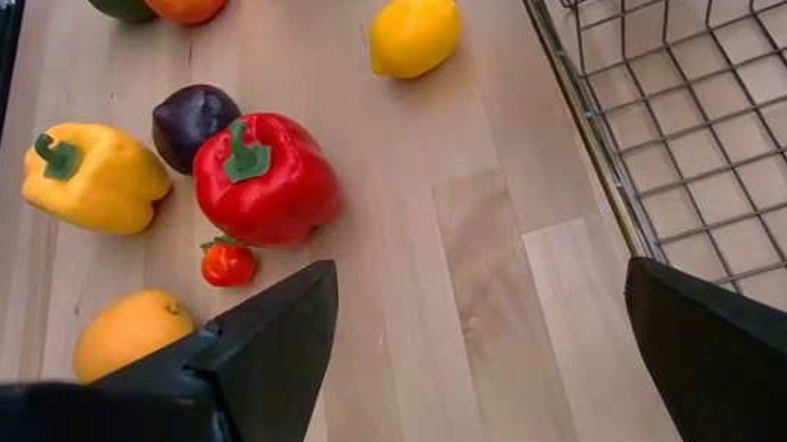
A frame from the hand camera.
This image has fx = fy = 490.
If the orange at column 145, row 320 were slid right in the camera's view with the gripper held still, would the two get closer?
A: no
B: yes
B: yes
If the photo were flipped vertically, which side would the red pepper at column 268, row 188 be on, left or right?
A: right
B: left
B: left
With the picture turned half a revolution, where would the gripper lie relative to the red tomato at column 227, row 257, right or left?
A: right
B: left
B: left
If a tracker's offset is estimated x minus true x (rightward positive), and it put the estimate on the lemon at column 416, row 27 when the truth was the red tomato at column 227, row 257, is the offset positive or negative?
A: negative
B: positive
B: positive
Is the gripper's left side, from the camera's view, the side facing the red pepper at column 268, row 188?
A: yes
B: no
A: yes
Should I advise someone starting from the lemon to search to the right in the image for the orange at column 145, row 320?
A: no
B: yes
A: no
